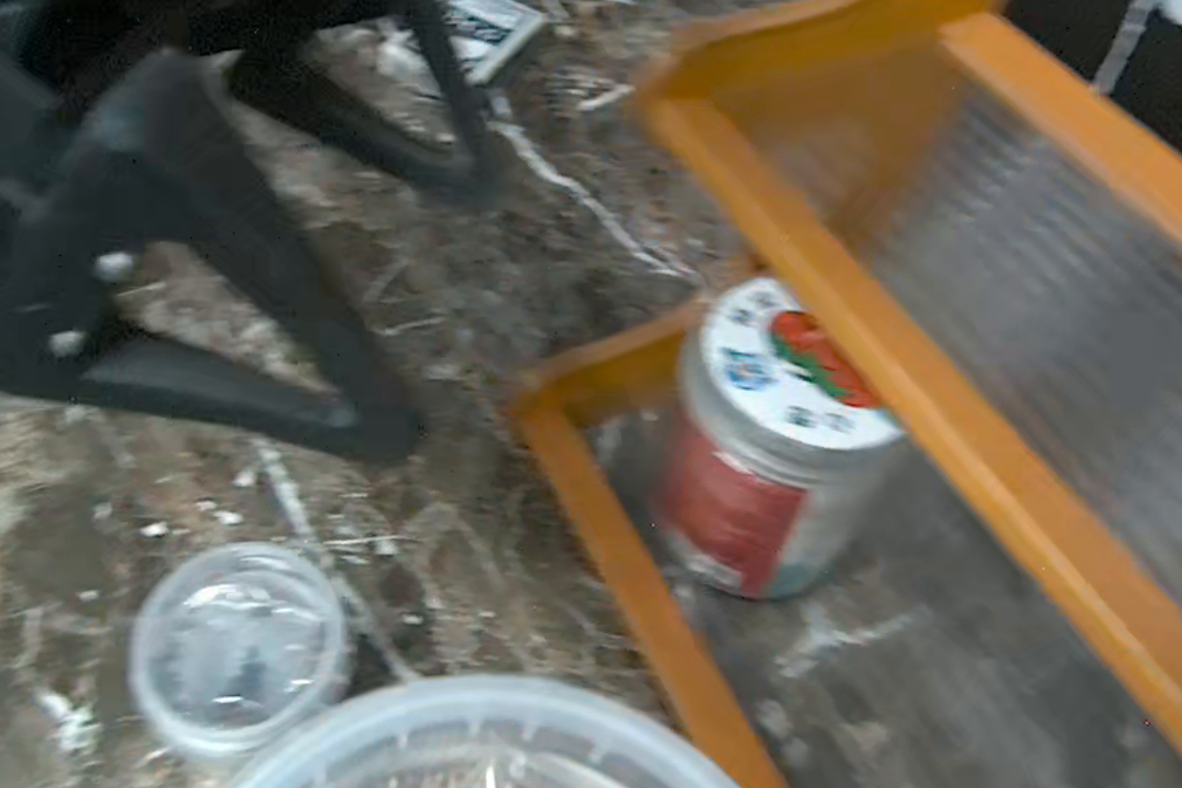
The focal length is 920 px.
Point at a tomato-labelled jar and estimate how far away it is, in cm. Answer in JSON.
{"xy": [783, 448], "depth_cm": 29.8}
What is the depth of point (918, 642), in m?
0.376
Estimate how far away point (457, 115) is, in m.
0.235
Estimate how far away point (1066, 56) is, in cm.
59.0
